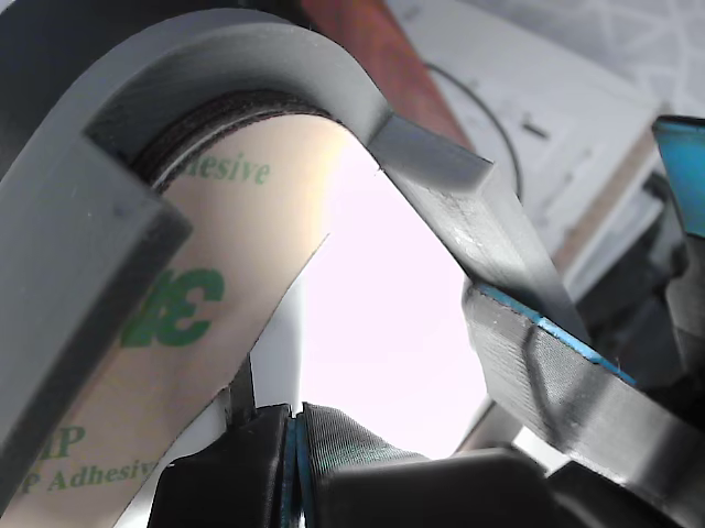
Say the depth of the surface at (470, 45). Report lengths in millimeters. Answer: About 1721 millimeters
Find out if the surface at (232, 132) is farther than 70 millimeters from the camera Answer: Yep
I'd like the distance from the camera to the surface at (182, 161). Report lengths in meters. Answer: About 0.09 meters
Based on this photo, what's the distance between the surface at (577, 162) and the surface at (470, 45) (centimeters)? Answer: About 39 centimeters
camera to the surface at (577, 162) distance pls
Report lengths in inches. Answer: About 63 inches
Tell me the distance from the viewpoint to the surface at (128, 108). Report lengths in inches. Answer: About 3 inches
